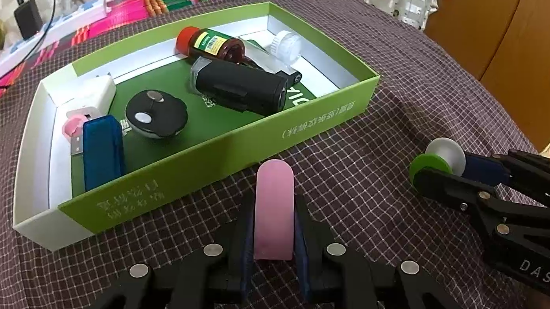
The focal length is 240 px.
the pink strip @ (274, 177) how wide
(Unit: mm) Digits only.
17
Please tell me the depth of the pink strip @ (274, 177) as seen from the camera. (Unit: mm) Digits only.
112
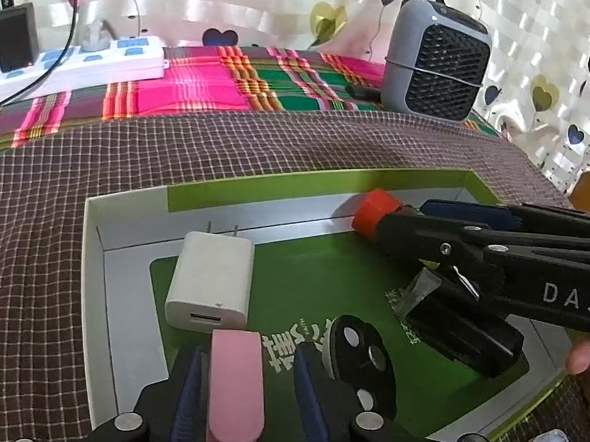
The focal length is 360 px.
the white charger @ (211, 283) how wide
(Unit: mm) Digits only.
31
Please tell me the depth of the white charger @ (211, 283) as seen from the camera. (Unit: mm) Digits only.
140
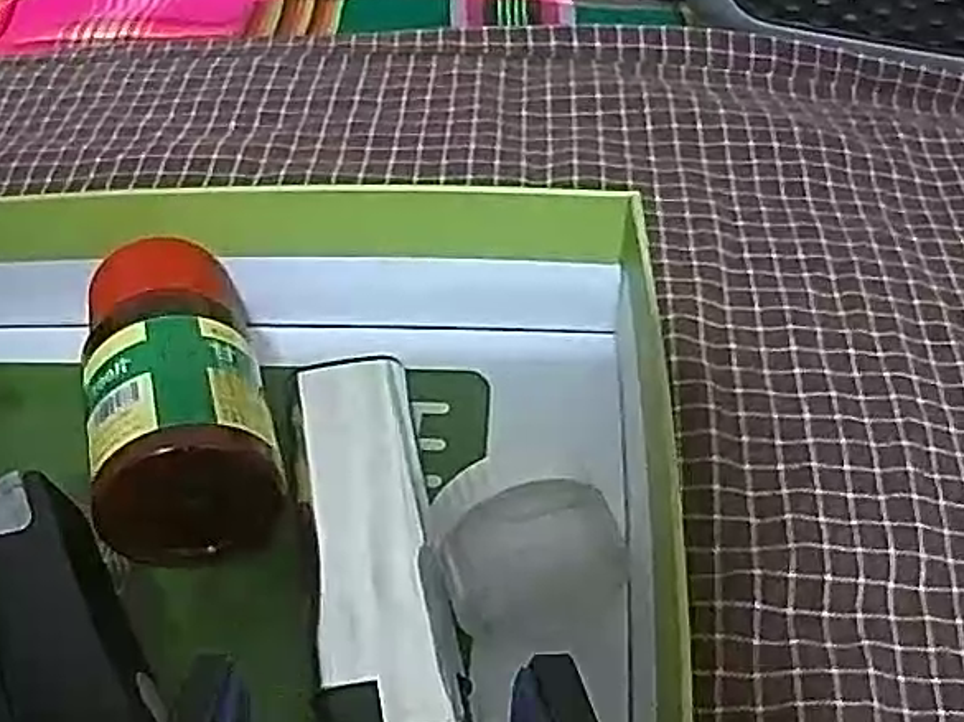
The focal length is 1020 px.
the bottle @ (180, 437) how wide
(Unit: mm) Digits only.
29
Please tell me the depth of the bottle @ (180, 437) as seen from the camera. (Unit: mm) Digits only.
149
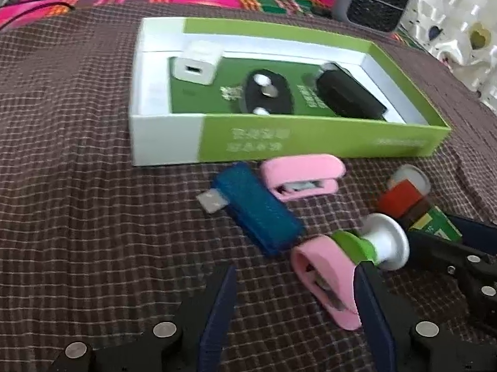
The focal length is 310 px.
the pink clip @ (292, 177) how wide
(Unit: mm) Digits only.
26
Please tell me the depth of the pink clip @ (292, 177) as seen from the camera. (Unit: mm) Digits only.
171
